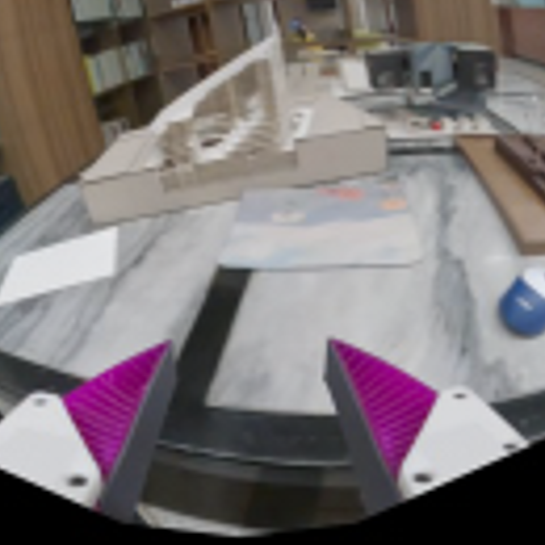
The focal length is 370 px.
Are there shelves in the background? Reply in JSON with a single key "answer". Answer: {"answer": "yes"}
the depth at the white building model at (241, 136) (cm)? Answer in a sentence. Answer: I'd estimate 57.6 cm.
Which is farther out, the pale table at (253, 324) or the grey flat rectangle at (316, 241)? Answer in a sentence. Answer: My answer is the grey flat rectangle.
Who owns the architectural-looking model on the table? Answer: The photo can't tell me who owns the model.
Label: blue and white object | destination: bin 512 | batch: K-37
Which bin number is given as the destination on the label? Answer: Bin 512
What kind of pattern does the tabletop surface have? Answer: It has a marble-like pattern with grey streaks on a pale background.
